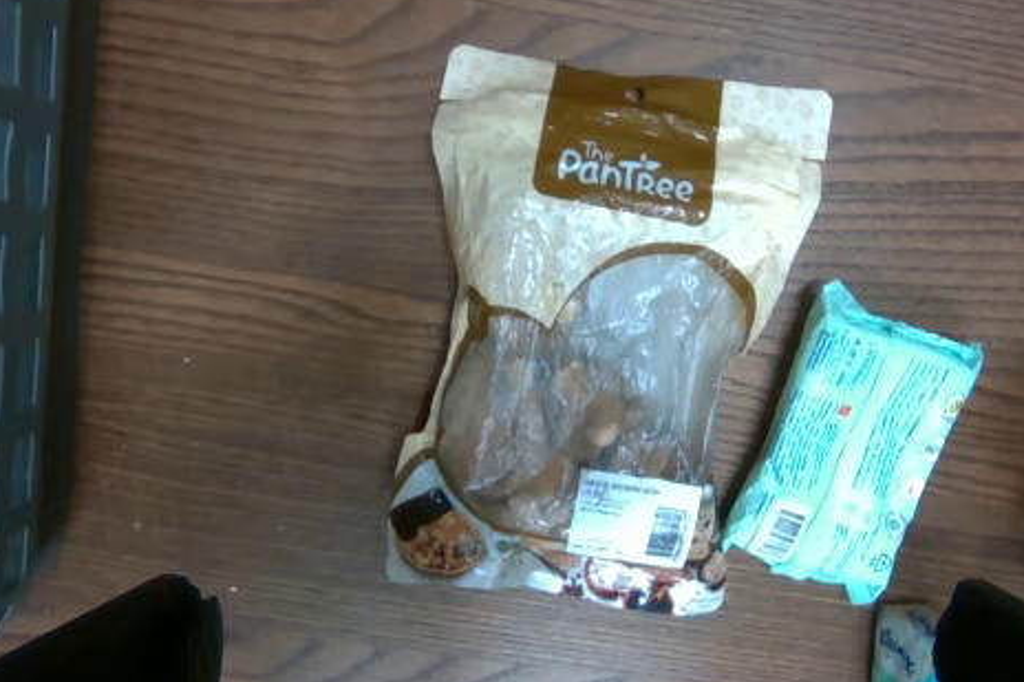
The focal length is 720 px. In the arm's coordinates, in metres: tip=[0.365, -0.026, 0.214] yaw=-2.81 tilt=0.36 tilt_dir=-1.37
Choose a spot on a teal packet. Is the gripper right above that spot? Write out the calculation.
Teal packet: at (883, 376)
Where the gripper would land: (529, 400)
Offset right in the image: about 0.144 m
Offset up in the image: about 0.011 m
Image right, in the arm's axes = (cos(yaw), sin(yaw)) = (cos(-2.81), sin(-2.81)) = (-0.946, -0.326)
Image up, in the arm's axes = (-sin(yaw), cos(yaw)) = (0.326, -0.946)
Move = offset right * image right + offset up * image up = 0.144 * (-0.946, -0.326) + 0.011 * (0.326, -0.946) = (-0.133, -0.057) m
Target = tip + move = (0.365, -0.026) + (-0.133, -0.057) = (0.232, -0.083) m
Distance to move = sqrt((-0.133)^2 + (-0.057)^2) = 0.145 m
Lined up (within 0.02 m)? 0.145 >= 0.02, so no
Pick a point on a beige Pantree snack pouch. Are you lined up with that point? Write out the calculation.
Beige Pantree snack pouch: at (632, 184)
Where the gripper would land: (529, 400)
Offset right in the image: about 0.039 m
Offset up in the image: about 0.085 m
Image right, in the arm's axes = (cos(yaw), sin(yaw)) = (cos(-2.81), sin(-2.81)) = (-0.946, -0.326)
Image up, in the arm's axes = (-sin(yaw), cos(yaw)) = (0.326, -0.946)
Move = offset right * image right + offset up * image up = 0.039 * (-0.946, -0.326) + 0.085 * (0.326, -0.946) = (-0.009, -0.093) m
Target = tip + move = (0.365, -0.026) + (-0.009, -0.093) = (0.356, -0.119) m
Distance to move = sqrt((-0.009)^2 + (-0.093)^2) = 0.093 m
Lined up (within 0.02 m)? 0.093 >= 0.02, so no
